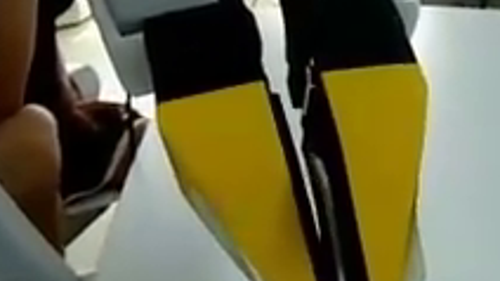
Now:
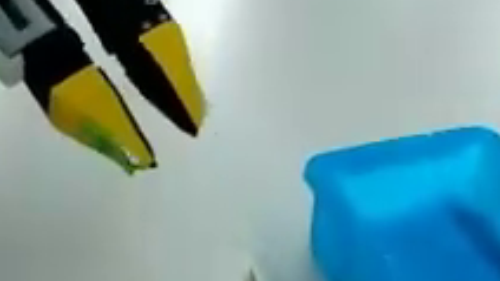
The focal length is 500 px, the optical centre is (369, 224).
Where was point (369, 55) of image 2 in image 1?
out of view
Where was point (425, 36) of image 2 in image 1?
out of view
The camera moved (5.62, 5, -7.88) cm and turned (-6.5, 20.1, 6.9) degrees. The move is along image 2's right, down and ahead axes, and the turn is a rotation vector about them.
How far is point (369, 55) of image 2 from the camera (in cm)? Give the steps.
Match in image 1: out of view, so can't triangulate
Depth by eye ≈ 46.0 cm
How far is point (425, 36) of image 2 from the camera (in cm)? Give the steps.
Match in image 1: out of view, so can't triangulate
Depth by eye ≈ 53.1 cm
